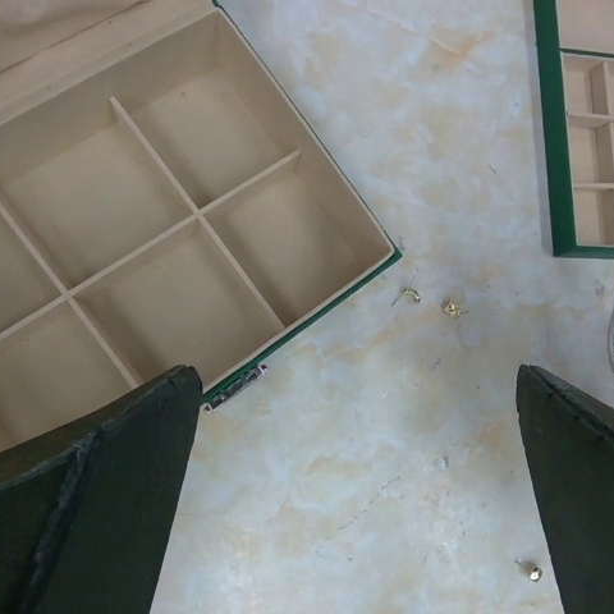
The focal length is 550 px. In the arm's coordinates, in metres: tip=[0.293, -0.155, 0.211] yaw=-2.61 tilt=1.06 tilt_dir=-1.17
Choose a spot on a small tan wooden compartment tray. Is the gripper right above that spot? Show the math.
Small tan wooden compartment tray: pixel (104, 243)
Where the gripper would land: (281, 395)
Gap right in the image: about -0.106 m
Gap up in the image: about 0.086 m
Image right, in the arm's axes = (cos(yaw), sin(yaw)) = (cos(-2.61), sin(-2.61)) = (-0.862, -0.507)
Image up, in the arm's axes = (-sin(yaw), cos(yaw)) = (0.507, -0.862)
Move = gap right * image right + gap up * image up = -0.106 * (-0.862, -0.507) + 0.086 * (0.507, -0.862) = (0.135, -0.020) m
Goal = tip + move = (0.293, -0.155) + (0.135, -0.020) = (0.428, -0.175) m
Distance to move = sqrt(0.135^2 + (-0.020)^2) = 0.136 m
Lined up (within 0.02 m)? 0.136 >= 0.02, so no
